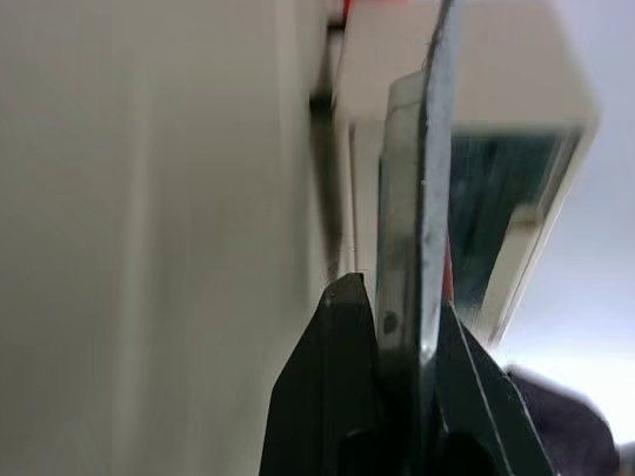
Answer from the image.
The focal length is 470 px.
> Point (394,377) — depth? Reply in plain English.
Roughly 62 mm from the viewpoint.
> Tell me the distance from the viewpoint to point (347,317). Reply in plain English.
Close to 74 mm.
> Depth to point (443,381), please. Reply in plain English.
Roughly 61 mm.
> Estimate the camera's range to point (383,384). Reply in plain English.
Estimated at 63 mm.
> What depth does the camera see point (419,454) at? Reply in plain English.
About 58 mm from the camera.
